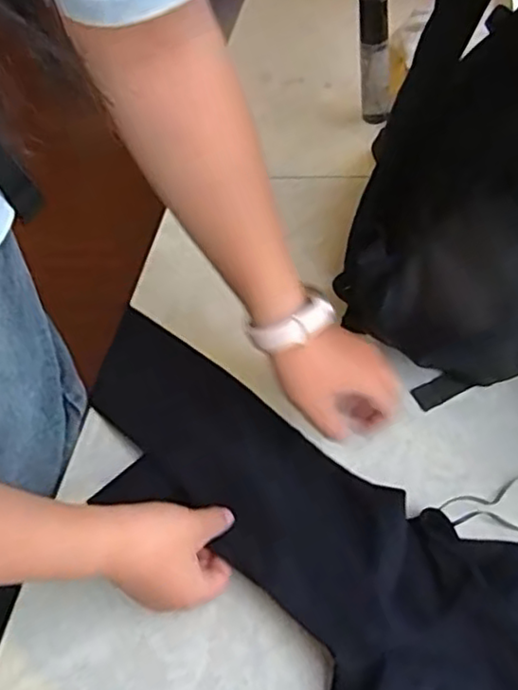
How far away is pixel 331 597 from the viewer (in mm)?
427

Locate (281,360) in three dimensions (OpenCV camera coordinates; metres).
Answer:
(0.017, 0.010, 0.449)

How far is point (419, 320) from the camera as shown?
50.3cm

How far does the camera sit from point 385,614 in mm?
421

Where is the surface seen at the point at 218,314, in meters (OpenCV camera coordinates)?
(-0.039, -0.031, 0.652)

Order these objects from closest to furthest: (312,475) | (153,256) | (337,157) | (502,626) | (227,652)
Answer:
(502,626)
(227,652)
(312,475)
(153,256)
(337,157)

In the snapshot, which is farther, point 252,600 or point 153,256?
point 153,256

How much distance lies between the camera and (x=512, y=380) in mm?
557

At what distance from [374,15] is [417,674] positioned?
69.8cm

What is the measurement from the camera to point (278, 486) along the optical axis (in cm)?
50.0

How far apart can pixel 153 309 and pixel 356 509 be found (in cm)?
31.4

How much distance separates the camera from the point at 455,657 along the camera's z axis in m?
0.41

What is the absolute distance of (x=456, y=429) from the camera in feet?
1.77

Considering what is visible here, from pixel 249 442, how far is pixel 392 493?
0.12 meters

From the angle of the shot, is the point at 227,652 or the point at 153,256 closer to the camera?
the point at 227,652

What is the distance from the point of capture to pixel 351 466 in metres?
0.53

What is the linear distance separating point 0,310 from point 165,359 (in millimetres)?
184

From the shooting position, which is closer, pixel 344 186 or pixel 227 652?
pixel 227 652

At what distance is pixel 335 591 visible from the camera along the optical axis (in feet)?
1.41

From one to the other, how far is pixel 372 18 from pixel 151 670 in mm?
714

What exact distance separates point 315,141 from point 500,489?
0.59m

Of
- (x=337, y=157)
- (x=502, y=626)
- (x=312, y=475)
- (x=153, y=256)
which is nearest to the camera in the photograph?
(x=502, y=626)

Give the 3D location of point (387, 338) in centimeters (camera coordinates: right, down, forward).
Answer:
(10.8, -0.6, 52.6)
